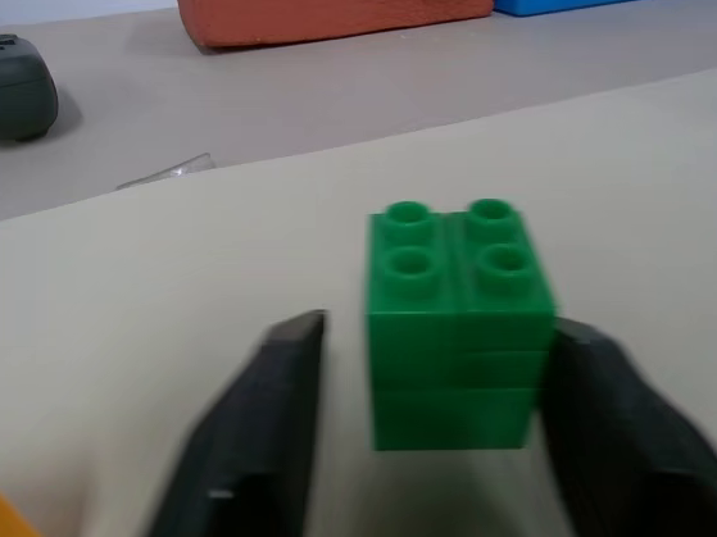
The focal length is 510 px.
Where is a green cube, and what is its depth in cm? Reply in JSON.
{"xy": [457, 328], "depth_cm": 7.9}
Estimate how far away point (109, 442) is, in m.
0.102
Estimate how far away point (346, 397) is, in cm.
10.4
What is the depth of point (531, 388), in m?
0.087
